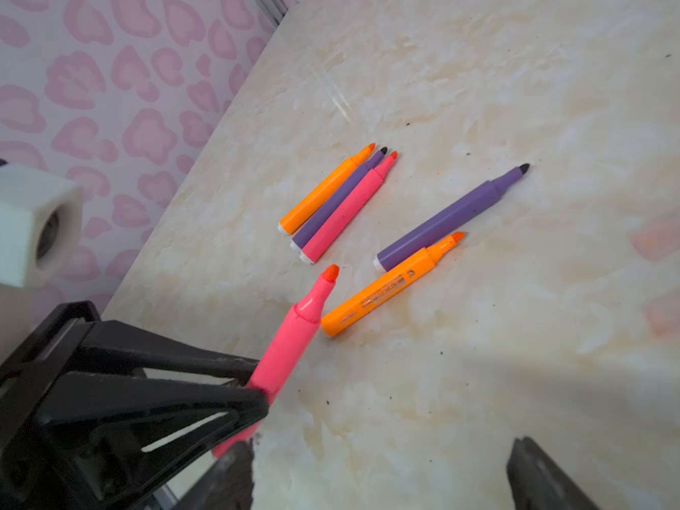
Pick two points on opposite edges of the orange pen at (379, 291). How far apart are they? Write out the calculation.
Actual span ≈ 11.9 cm
Opposite edges: (324, 331), (463, 233)
Span in pixels = sqrt((463 - 324)^2 + (331 - 233)^2) = 170 px
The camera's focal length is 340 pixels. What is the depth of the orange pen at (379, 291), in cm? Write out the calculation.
Distance = focal length * actual span / span in pixels = 340 * 11.9 / 170 = 23.8 cm
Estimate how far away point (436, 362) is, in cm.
20.8
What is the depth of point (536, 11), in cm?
29.9
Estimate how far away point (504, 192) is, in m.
0.232
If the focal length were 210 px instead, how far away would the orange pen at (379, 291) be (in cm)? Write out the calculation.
Distance = focal length * actual span / span in pixels = 210 * 11.9 / 170 = 14.7 cm
